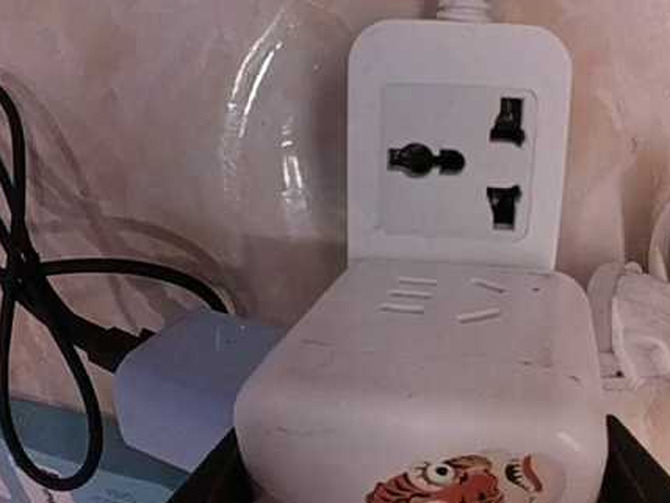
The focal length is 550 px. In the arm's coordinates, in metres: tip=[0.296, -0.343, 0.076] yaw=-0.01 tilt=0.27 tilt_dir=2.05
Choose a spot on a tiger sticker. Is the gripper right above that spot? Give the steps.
Tiger sticker: pixel (490, 500)
Going straight down, the gripper lands at: (420, 450)
Gap right in the image ≈ 0.013 m
Gap up in the image ≈ 0.012 m (measured parallel to the ground, though from here the point appears below the landing spot)
Image right, in the arm's axes = (cos(yaw), sin(yaw)) = (cos(-0.01), sin(-0.01)) = (1.000, -0.010)
Image up, in the arm's axes = (-sin(yaw), cos(yaw)) = (0.010, 1.000)
Move = gap right × image right + gap up × image up = 0.013 × (1.000, -0.010) + 0.012 × (0.010, 1.000) = (0.013, 0.012) m
Goal = tip + move = (0.296, -0.343) + (0.013, 0.012) = (0.309, -0.331) m
Distance to move = √(0.013² + 0.012²) = 0.018 m
Lined up (within 0.02 m)? 0.018 < 0.02, so yes
